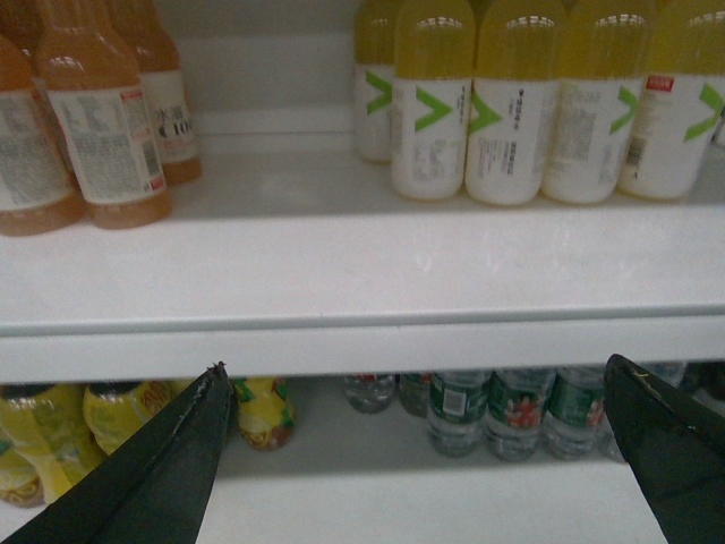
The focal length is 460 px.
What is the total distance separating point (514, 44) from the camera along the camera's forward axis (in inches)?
13.11

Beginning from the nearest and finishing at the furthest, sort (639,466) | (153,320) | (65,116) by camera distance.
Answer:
(639,466) → (153,320) → (65,116)

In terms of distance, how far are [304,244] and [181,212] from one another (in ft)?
0.432

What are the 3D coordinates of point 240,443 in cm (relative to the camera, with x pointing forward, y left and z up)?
(55.3, 16.2, -19.7)

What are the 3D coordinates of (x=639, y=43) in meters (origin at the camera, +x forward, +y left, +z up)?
(0.334, -0.194, 0.174)

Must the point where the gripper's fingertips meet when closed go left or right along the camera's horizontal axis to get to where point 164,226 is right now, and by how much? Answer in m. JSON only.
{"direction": "left", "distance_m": 0.182}

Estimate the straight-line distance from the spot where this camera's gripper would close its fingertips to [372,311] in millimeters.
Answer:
168

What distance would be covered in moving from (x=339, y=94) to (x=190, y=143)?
18.0 cm

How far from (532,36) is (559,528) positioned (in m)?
0.457

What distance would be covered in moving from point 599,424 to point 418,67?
16.59 inches

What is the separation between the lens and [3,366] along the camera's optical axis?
266 millimetres

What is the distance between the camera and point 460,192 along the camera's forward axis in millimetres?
423

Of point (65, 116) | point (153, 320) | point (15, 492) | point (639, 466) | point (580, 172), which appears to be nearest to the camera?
point (639, 466)

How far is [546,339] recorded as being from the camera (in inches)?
10.73

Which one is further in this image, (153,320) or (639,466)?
(153,320)

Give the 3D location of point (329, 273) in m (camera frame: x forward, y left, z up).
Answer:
(0.309, 0.030, 0.005)

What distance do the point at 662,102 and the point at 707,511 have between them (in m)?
0.381

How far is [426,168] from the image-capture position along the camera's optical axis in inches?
15.41

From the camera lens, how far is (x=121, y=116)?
1.104ft

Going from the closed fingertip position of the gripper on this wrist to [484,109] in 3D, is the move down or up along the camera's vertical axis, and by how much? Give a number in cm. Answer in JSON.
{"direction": "up", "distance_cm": 15.9}

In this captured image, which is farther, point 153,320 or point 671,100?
point 671,100

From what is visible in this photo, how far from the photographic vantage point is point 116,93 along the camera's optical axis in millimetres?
329

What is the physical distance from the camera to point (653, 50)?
0.349m

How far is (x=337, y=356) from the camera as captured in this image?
0.271 metres

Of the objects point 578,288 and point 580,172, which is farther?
point 580,172

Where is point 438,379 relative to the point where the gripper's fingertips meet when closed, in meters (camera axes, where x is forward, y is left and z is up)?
(0.383, -0.060, -0.080)

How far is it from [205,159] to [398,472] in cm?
43.0
